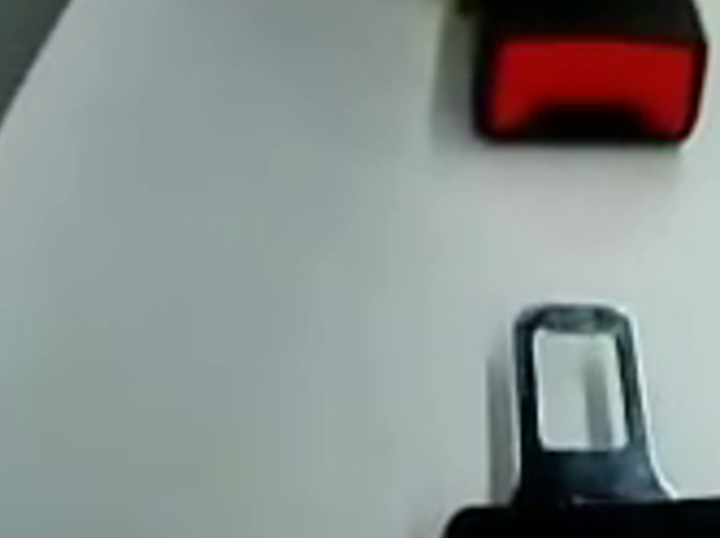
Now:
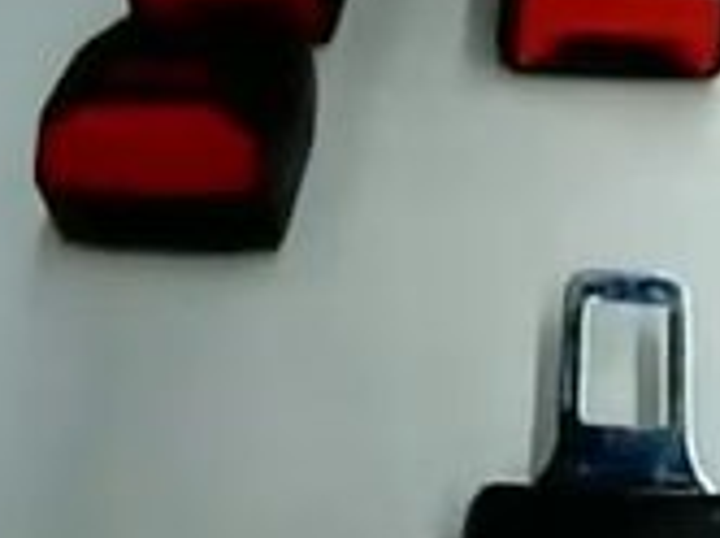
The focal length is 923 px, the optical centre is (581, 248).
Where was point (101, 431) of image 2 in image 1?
out of view
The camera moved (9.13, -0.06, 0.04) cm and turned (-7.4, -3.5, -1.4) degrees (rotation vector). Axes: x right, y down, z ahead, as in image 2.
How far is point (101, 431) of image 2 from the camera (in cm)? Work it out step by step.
Same point in image 1: out of view, so can't triangulate
Estimated depth ≈ 15.4 cm
